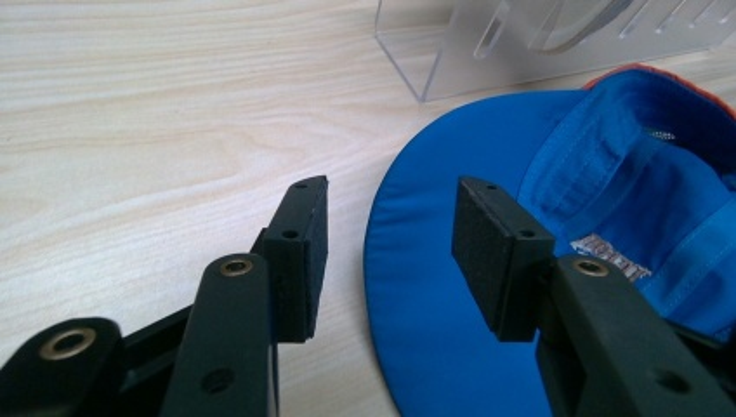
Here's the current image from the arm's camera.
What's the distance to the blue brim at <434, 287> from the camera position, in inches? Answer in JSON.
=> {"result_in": 5.8}
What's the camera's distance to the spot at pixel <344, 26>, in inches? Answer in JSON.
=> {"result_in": 9.5}
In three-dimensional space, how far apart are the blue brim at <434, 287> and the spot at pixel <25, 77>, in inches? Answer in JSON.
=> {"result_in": 8.3}
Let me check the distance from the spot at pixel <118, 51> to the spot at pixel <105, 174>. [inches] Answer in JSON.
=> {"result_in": 3.1}
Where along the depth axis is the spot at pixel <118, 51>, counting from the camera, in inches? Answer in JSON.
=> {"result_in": 7.7}
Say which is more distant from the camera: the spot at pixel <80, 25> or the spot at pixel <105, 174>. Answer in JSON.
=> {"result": "spot at pixel <80, 25>"}
